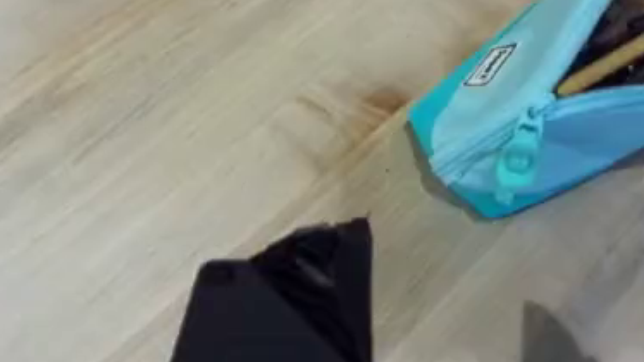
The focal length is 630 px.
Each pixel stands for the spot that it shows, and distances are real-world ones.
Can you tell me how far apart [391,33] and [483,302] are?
17.1 centimetres

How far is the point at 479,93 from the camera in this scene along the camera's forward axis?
31.0 centimetres

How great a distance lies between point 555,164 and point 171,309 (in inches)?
7.99

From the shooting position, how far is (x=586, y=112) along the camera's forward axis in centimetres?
26.3

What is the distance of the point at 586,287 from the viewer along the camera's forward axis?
324 millimetres

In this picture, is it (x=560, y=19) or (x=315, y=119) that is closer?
(x=560, y=19)

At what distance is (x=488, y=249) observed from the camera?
1.081 ft

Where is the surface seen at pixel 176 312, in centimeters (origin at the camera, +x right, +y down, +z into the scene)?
(-7.0, 6.4, 30.9)

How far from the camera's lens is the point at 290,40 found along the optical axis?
37.6 cm

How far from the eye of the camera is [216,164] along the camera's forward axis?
1.120 feet

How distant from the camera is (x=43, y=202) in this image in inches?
12.91

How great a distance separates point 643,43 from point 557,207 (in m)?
0.103

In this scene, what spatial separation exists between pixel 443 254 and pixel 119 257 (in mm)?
164

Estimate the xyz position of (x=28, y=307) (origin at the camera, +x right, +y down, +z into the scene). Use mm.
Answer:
(-137, 60, 307)

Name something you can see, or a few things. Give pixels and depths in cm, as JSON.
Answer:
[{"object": "table", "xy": [88, 131], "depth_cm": 34.5}, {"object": "light blue bag", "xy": [586, 99], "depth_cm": 26.1}]

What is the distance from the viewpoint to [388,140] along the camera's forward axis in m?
0.353

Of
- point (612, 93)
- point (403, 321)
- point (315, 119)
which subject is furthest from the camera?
point (315, 119)
